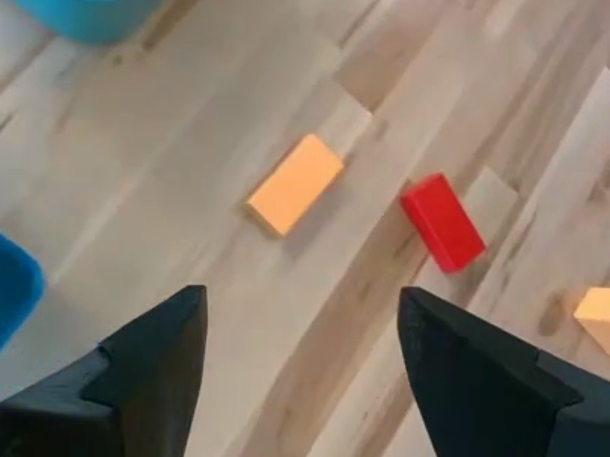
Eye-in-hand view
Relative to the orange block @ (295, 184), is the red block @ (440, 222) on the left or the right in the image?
right
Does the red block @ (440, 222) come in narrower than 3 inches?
yes
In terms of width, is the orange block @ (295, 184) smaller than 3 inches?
yes
